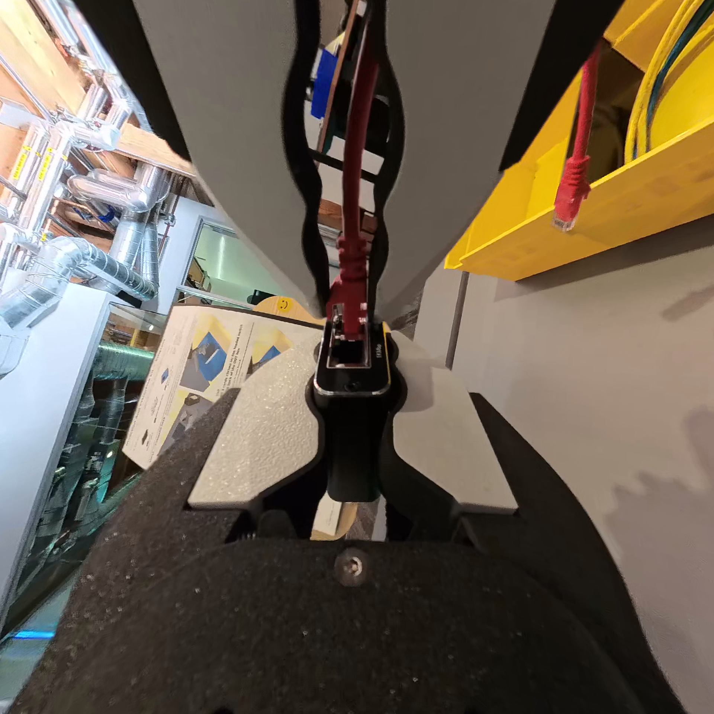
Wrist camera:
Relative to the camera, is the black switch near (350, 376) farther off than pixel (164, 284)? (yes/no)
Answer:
No
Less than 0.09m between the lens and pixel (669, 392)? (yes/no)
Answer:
No
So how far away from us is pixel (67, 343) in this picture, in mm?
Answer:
The camera is 2304mm from pixel (67, 343).
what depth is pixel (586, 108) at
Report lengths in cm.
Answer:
Roughly 14.3cm.
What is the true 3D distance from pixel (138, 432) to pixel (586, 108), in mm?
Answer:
I'd say 676mm.
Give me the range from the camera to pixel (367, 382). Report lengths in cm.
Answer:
It's about 8.6cm away.
